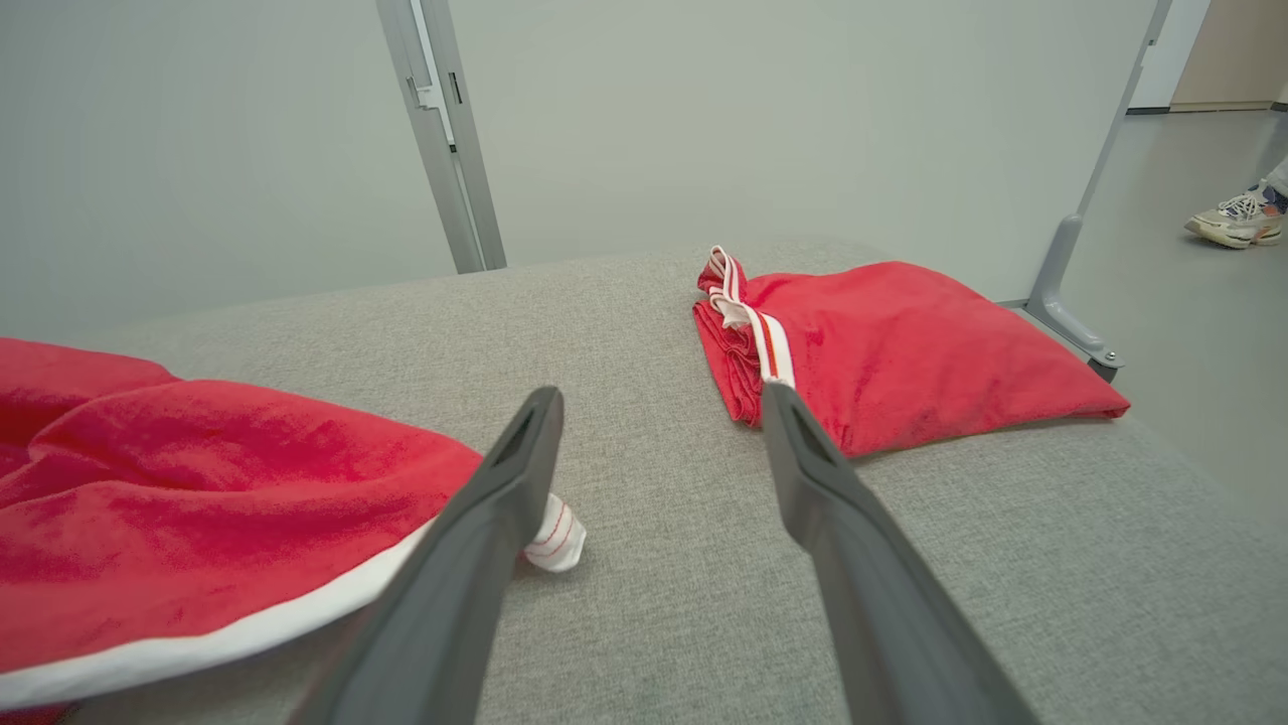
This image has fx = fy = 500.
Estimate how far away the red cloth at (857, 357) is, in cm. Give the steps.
Actual span ≈ 21.8 cm
Opposite edges: (702, 345), (1099, 378)
Span in pixels = √((1099 − 702)² + (378 − 345)²) = 398 px
Distance from the camera = focal length × actual span / span in pixels = 500 × 21.8 / 398 = 27.4 cm
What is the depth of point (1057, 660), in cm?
16.8
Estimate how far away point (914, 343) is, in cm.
26.4
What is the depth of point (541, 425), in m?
0.096
